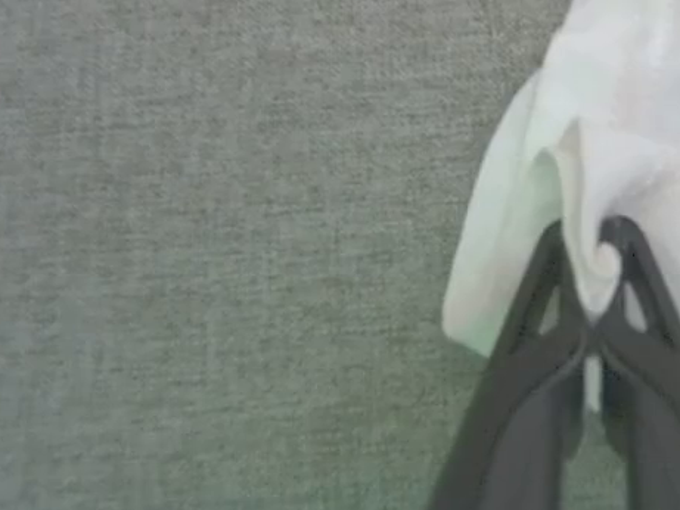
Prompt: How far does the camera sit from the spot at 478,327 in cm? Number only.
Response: 10.7

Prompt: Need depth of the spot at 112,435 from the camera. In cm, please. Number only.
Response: 12.0

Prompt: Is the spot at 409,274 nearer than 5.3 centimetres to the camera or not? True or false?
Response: false

